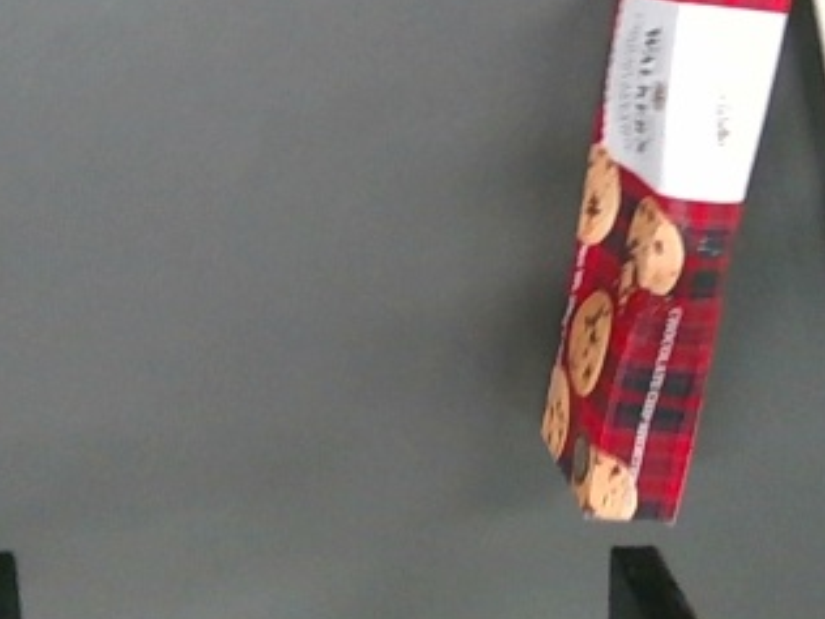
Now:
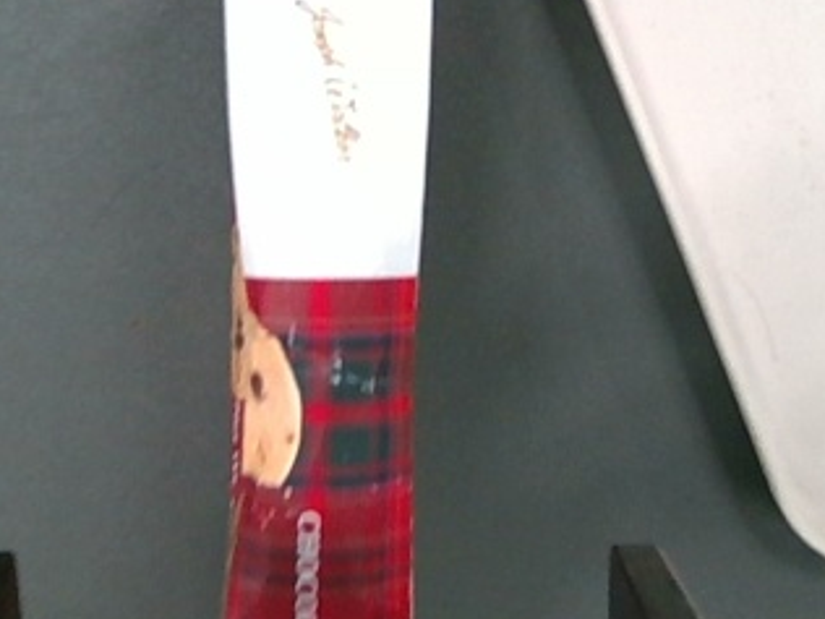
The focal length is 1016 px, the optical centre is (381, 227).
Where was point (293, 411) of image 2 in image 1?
[678, 261]
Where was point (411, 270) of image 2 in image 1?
[739, 199]
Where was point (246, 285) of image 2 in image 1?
[658, 198]
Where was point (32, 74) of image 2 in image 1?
[489, 45]
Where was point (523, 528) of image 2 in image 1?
[725, 331]
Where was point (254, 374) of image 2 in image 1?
[657, 241]
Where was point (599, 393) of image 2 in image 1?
[782, 259]
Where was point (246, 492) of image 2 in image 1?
[643, 296]
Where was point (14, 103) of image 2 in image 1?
[476, 61]
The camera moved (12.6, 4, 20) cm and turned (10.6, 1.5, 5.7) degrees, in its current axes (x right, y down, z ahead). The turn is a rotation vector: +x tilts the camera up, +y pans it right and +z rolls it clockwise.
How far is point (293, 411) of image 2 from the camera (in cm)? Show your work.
Same point in image 1: (678, 261)
Lens distortion: small
Without the rotation = (678, 261) rotated by (-10.6, -1.5, -5.7) degrees = (667, 422)
Shift in x = 667 - 293 = 374 px
Pixels from centre = 667 - 381 = 286 px
Depth = (focal length * move right - pixels from centre * move ahead) / shift = (1016 * 12.6 - 286 * 20) / 374 = (12801.6 - 5720) / 374 = 7081.6 / 374 = 18.9 cm
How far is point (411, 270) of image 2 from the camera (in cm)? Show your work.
Same point in image 1: (739, 199)
Lens distortion: small
Without the rotation = (739, 199) rotated by (-10.6, -1.5, -5.7) degrees = (717, 353)
Shift in x = 717 - 411 = 306 px
Pixels from centre = 717 - 381 = 336 px
Depth = (focal length * move right - pixels from centre * move ahead) / shift = (1016 * 12.6 - 336 * 20) / 306 = (12801.6 - 6720) / 306 = 6081.6 / 306 = 19.9 cm
